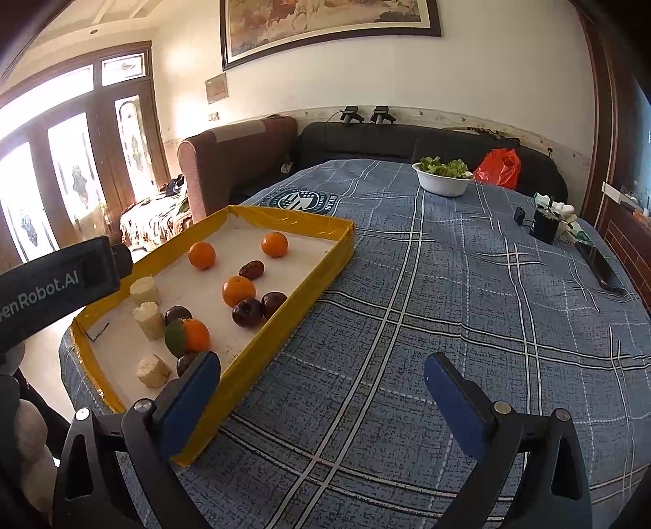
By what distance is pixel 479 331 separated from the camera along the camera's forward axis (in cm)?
20.9

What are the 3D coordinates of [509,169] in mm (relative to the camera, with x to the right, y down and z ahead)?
(781, -469, 747)

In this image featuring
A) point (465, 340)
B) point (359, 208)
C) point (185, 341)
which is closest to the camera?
point (185, 341)

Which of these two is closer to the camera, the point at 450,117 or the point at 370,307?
the point at 370,307

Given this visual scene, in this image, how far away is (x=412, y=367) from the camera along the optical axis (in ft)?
0.62

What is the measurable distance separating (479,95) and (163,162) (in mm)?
3474

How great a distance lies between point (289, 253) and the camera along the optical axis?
33.0 centimetres

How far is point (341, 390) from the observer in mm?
178

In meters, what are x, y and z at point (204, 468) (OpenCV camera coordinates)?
(-0.082, 0.130, 0.123)

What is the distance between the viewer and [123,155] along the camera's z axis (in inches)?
78.30

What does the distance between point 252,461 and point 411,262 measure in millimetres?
277

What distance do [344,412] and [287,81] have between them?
2215 mm

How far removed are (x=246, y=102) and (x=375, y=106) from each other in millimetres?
1205

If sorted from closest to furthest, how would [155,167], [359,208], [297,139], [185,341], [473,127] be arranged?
[185,341] → [359,208] → [473,127] → [297,139] → [155,167]

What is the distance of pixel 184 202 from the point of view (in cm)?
163.5

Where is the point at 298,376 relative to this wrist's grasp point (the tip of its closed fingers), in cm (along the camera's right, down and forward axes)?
(-2.0, 3.9, 6.0)

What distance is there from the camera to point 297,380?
0.612 ft

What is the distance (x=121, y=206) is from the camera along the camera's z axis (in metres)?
2.20

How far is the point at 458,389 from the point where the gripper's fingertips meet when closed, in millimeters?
73

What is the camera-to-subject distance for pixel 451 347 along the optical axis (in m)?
0.20

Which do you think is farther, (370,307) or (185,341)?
(370,307)

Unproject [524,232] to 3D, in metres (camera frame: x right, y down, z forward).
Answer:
(0.368, -0.090, 0.339)

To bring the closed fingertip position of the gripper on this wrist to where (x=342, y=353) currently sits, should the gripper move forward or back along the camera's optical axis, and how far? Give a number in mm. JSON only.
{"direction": "forward", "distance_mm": 78}

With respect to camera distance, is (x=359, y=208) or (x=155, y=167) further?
(x=155, y=167)

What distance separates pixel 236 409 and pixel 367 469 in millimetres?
105

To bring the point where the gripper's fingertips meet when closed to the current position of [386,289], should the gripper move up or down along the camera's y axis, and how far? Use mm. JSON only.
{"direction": "up", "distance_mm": 27}

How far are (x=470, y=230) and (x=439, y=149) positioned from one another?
1219mm
